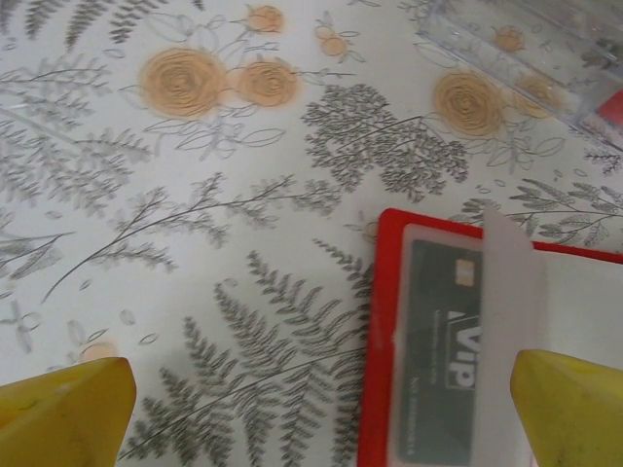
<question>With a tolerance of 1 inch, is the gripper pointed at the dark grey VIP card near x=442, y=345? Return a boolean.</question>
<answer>False</answer>
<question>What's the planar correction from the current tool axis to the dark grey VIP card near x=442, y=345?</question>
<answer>2.0 inches right, 1.5 inches down.</answer>
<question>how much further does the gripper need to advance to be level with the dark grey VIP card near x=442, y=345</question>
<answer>2.0 inches.</answer>
